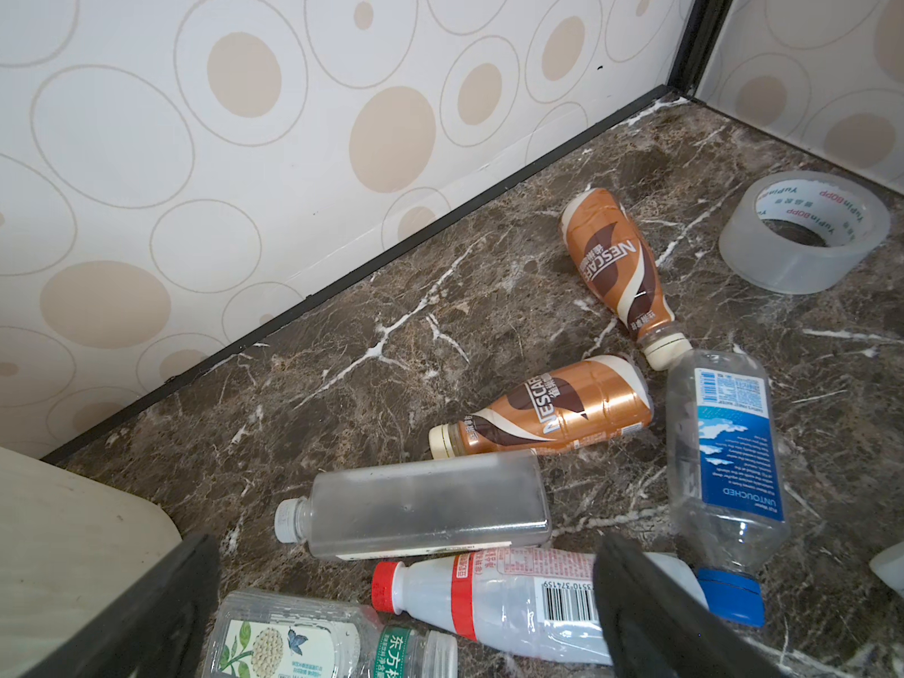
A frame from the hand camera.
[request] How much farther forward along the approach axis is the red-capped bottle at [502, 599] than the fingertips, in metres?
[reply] 0.080 m
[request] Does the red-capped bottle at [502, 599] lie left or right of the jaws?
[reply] right
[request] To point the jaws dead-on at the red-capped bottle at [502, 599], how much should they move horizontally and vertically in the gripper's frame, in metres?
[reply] right 0.062 m / down 0.153 m
